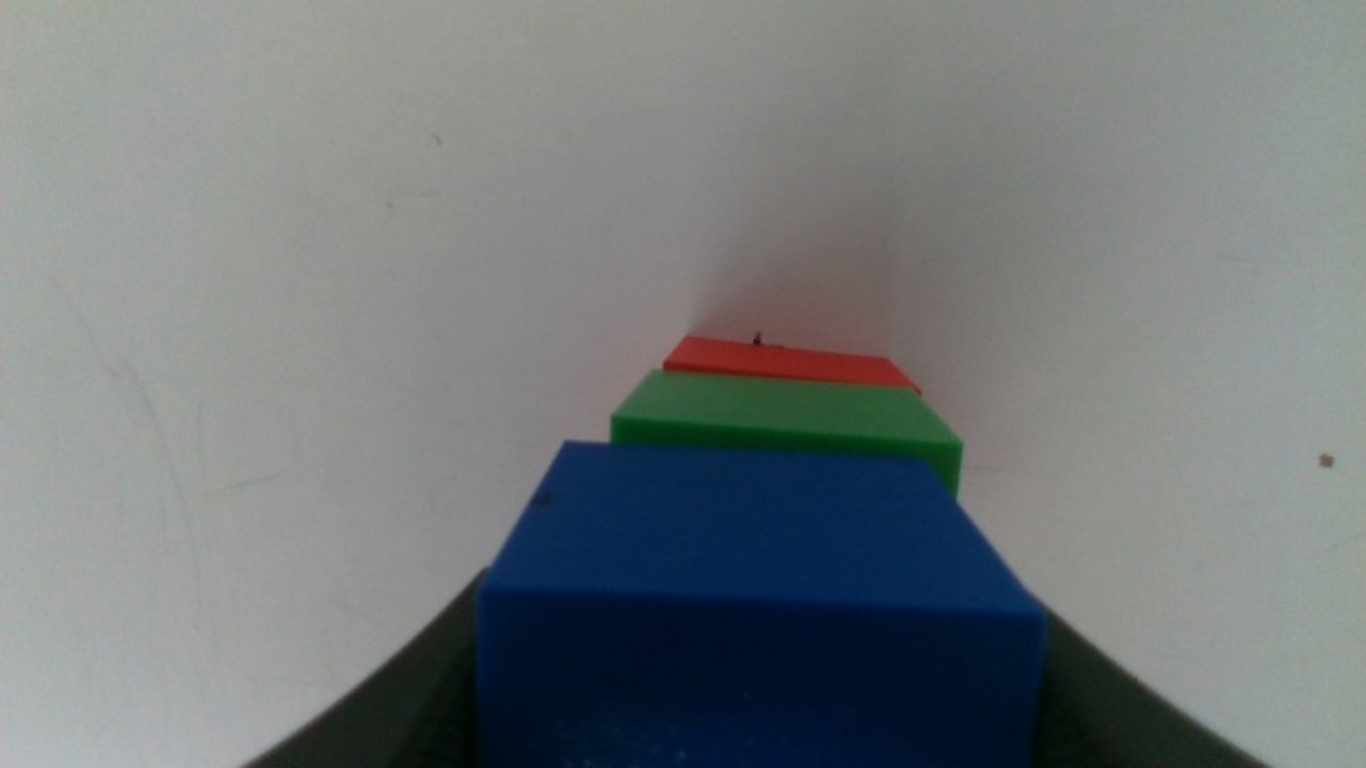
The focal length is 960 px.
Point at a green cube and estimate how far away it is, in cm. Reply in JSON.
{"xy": [690, 408], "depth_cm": 16.1}
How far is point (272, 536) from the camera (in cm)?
24.7
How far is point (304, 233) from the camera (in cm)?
23.6
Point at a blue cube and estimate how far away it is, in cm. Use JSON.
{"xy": [756, 606], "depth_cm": 9.6}
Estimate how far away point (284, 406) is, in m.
0.243
